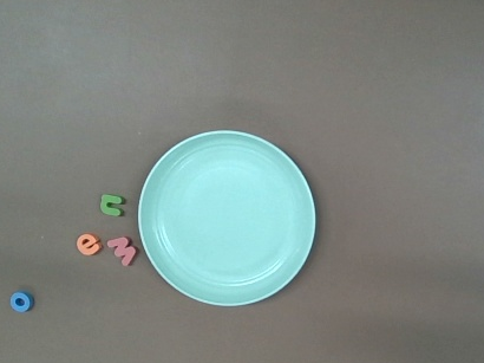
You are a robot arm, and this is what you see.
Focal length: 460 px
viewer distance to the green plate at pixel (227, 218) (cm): 53.0
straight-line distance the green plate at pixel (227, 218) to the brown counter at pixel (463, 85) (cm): 30.0
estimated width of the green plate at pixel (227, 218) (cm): 19.9
